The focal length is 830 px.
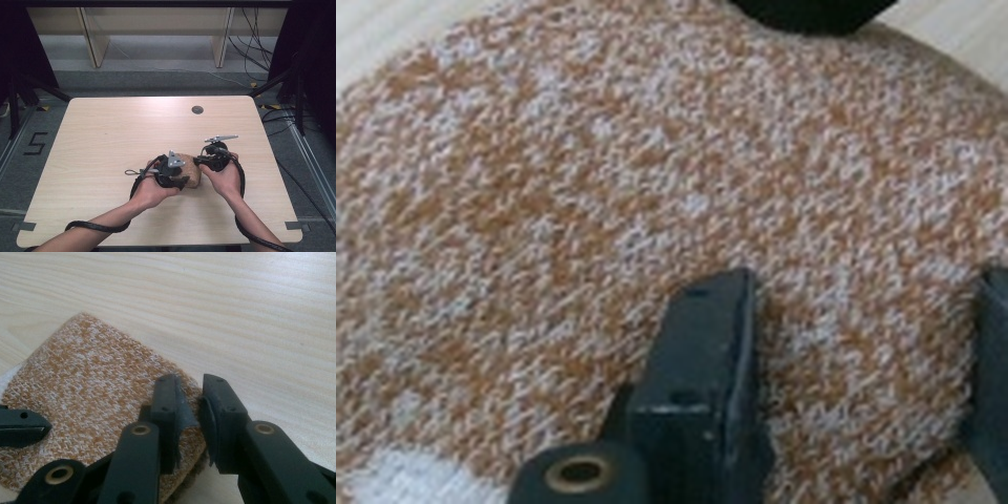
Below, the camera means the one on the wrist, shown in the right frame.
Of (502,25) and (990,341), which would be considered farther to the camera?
(502,25)

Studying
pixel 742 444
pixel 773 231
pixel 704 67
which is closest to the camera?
pixel 742 444

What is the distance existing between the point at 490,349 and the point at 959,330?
5.4 cm

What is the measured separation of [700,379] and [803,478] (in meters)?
0.024

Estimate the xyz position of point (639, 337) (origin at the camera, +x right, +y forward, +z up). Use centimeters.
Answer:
(-0.3, 9.6, -1.0)

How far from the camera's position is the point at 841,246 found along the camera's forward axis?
98mm

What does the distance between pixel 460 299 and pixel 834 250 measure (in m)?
0.044

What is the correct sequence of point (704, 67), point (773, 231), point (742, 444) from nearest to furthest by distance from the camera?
1. point (742, 444)
2. point (773, 231)
3. point (704, 67)

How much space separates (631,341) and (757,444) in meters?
0.020

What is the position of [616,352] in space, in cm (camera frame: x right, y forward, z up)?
(-0.6, 9.6, -1.2)

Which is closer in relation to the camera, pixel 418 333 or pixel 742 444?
pixel 742 444

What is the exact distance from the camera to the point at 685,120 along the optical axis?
10.7 cm

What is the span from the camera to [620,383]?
0.095 m

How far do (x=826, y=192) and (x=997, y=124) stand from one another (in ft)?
0.094

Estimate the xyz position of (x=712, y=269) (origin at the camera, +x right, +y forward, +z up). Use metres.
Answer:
(0.005, 0.099, -0.002)

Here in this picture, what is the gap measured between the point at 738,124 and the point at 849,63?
0.071 ft

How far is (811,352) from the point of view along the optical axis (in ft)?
0.309

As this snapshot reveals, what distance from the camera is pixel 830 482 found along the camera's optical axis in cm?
9.0

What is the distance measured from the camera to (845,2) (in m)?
0.124

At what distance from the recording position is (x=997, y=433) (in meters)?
0.085

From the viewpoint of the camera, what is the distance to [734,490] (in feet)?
0.240

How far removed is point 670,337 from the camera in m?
0.082
